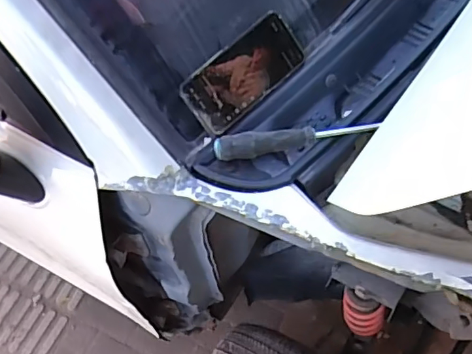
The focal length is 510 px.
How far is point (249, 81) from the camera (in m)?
0.618
